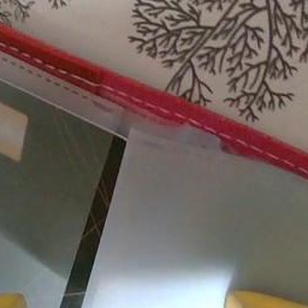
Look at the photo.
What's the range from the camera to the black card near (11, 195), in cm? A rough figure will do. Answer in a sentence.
The camera is separated from the black card near (11, 195) by 10 cm.
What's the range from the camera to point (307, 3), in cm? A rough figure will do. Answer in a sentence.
The camera is separated from point (307, 3) by 8 cm.
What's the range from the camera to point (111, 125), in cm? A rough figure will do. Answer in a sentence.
The camera is separated from point (111, 125) by 9 cm.
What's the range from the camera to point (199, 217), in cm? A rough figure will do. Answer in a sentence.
The camera is separated from point (199, 217) by 9 cm.
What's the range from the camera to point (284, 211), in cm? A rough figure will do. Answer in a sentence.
The camera is separated from point (284, 211) by 8 cm.
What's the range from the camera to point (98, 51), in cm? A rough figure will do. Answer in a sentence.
The camera is separated from point (98, 51) by 9 cm.
